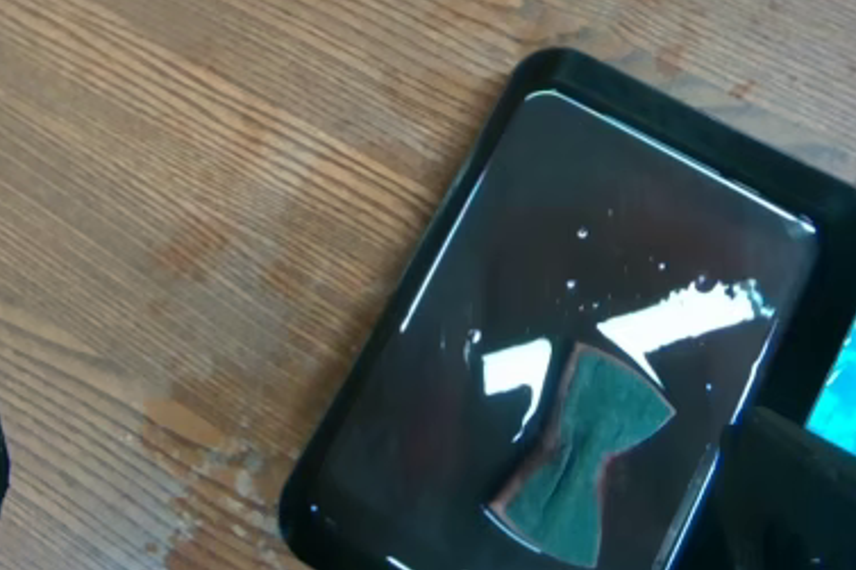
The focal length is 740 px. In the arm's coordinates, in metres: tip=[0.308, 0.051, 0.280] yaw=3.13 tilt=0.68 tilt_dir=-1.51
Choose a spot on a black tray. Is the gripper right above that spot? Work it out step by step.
Black tray: at (670, 323)
Spot straight below the gripper: (389, 370)
Gap right in the picture ≈ 0.141 m
Gap up in the picture ≈ 0.025 m
Picture right, in the arm's axes = (cos(yaw), sin(yaw)) = (cos(3.13), sin(3.13)) = (-1.000, 0.012)
Picture up, in the arm's axes = (-sin(yaw), cos(yaw)) = (-0.012, -1.000)
Move = gap right · picture right + gap up · picture up = 0.141 · (-1.000, 0.012) + 0.025 · (-0.012, -1.000) = (-0.141, -0.023) m
New position = tip + move = (0.308, 0.051) + (-0.141, -0.023) = (0.167, 0.028) m
Distance to move = √((-0.141)² + (-0.023)²) = 0.143 m
Lined up (within 0.02 m)? 0.143 ≥ 0.02, so no
